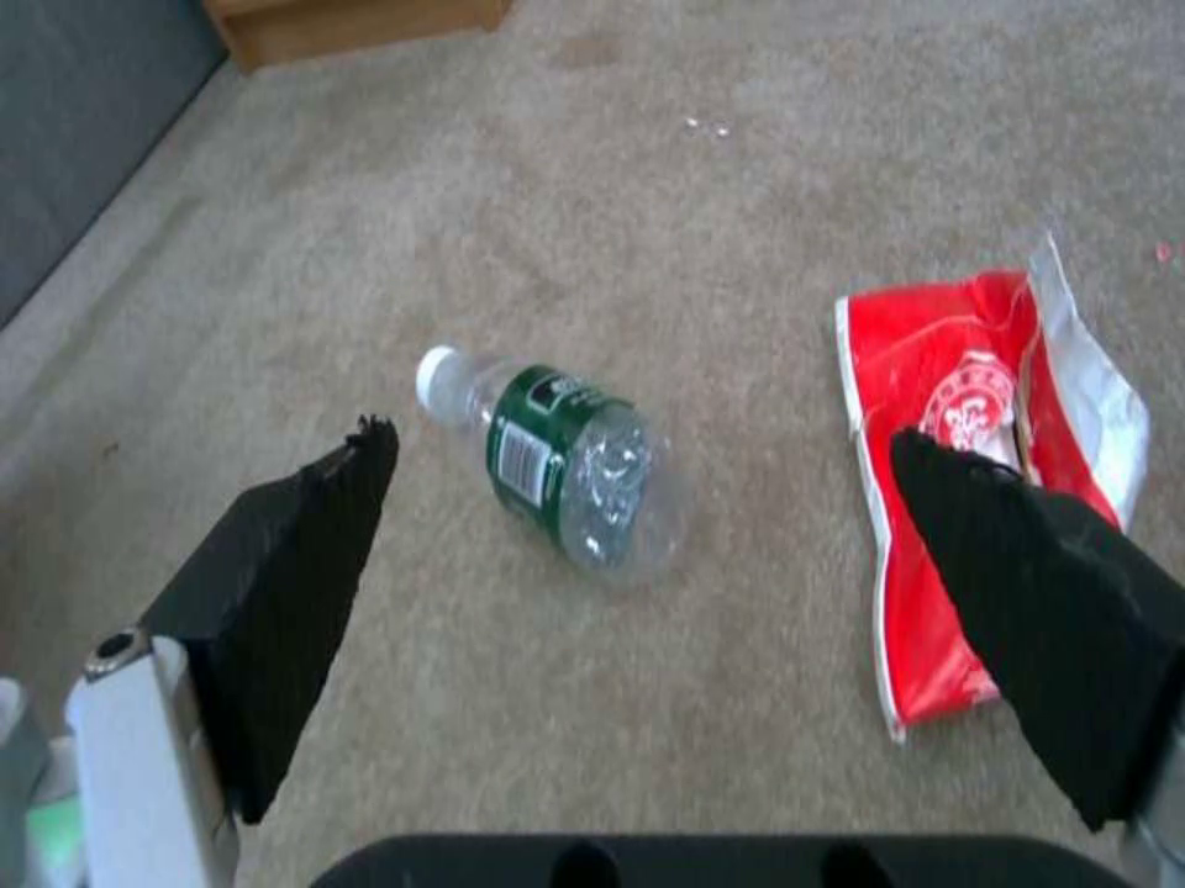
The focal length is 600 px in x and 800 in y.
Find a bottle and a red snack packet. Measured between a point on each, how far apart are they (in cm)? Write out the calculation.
Bottle: at (569, 454), depth ≈ 25.6 cm
Red snack packet: at (985, 361), depth ≈ 24.1 cm
Offset across the image ≈ 17.0 cm
Depth offset = 25.6 - 24.1 = 1.5 cm
Distance = sqrt(offset across the image^2 + depth offset^2) = sqrt(17.0^2 + 1.5^2) = 17.1 cm
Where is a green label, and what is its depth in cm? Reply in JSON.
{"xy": [544, 408], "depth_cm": 27.3}
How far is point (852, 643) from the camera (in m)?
0.25
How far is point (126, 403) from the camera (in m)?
0.50
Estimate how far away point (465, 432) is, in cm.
37.2
